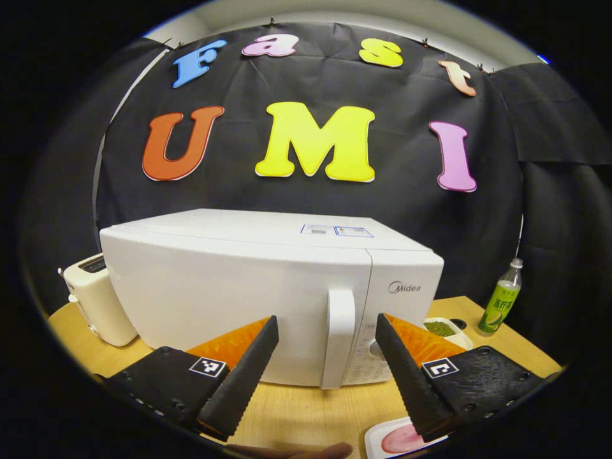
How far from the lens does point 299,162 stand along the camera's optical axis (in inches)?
22.40

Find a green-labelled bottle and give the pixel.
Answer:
(503, 299)

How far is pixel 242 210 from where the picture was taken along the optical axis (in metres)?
0.581

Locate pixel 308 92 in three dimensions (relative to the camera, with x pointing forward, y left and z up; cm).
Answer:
(54.1, 1.0, 52.0)

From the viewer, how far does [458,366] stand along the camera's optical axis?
2.07 inches

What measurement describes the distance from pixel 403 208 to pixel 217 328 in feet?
1.877

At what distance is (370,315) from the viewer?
0.540 ft

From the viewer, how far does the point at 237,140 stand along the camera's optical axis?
0.556m

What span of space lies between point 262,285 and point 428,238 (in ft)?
1.926

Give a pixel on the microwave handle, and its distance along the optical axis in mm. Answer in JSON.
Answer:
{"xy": [337, 338], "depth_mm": 142}

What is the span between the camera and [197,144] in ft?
1.799

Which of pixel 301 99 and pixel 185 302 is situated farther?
pixel 301 99

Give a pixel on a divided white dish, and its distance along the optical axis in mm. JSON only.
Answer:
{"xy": [445, 328], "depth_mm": 321}

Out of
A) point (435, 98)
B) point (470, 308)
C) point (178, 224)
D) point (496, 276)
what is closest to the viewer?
point (178, 224)

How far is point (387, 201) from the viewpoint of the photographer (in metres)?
0.558

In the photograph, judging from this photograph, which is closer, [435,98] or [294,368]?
[294,368]

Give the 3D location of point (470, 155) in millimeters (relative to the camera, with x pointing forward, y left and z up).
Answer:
(515, -581, 314)

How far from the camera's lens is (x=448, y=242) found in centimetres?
56.7

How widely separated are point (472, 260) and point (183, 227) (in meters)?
0.866

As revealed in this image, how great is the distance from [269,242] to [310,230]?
85mm
